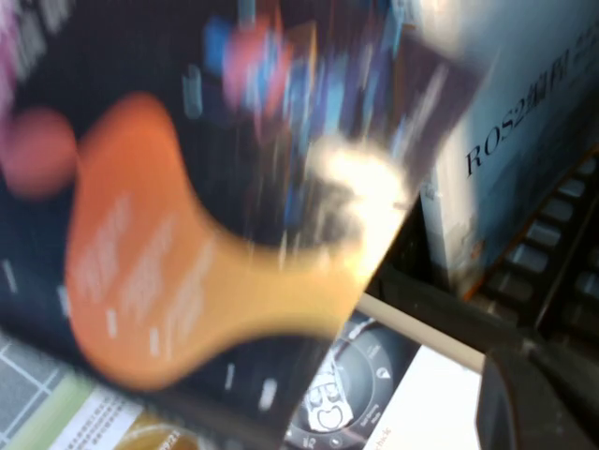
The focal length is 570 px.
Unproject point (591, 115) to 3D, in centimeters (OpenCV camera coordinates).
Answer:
(21.1, -8.7, 41.2)

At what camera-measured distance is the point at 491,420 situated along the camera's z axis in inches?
4.33

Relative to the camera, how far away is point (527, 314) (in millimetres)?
372

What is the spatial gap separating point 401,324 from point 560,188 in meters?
0.201

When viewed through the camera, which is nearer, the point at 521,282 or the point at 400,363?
the point at 400,363

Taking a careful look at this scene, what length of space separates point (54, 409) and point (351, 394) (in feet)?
0.639

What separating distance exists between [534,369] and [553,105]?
29.1 centimetres

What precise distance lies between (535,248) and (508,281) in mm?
32

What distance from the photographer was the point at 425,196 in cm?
30.2

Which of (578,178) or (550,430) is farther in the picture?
(578,178)

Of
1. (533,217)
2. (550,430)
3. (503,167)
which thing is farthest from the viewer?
(533,217)

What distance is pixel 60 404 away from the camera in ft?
1.178

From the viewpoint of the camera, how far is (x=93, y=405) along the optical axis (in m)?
0.351

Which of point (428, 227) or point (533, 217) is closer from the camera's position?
point (428, 227)

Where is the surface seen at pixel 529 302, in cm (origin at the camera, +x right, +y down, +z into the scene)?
(15.2, 4.3, 37.6)

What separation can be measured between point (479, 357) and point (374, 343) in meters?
0.053

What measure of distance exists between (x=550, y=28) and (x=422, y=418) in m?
0.210

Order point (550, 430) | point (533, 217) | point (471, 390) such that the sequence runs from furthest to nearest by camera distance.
point (533, 217), point (471, 390), point (550, 430)

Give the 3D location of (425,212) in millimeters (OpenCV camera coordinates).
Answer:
(70, -14, 312)

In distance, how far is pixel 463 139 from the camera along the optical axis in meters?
0.280

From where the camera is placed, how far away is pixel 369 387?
288 mm

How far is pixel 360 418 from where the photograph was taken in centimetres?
28.1

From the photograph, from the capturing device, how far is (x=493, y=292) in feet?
1.262
